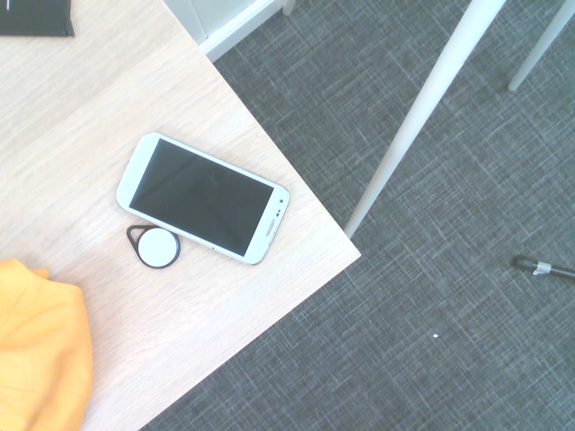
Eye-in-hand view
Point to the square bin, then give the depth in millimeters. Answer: I can't spot any square bin.
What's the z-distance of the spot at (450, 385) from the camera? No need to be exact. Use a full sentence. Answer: The camera's distance to the spot at (450, 385) comes out to 1119 mm.
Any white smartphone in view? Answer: yes
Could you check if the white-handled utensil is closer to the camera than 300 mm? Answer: This photo doesn't show any white-handled utensil.
